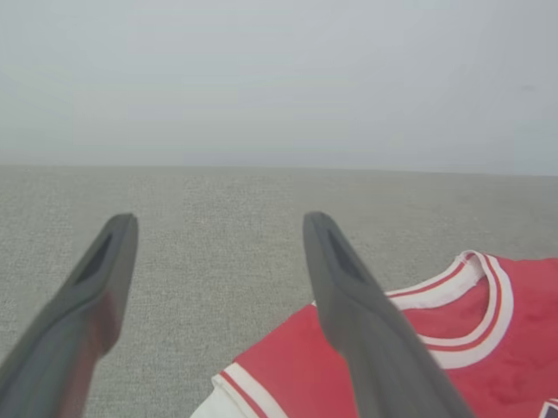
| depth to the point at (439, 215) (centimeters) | 43 |
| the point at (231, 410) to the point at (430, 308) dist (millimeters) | 158 |
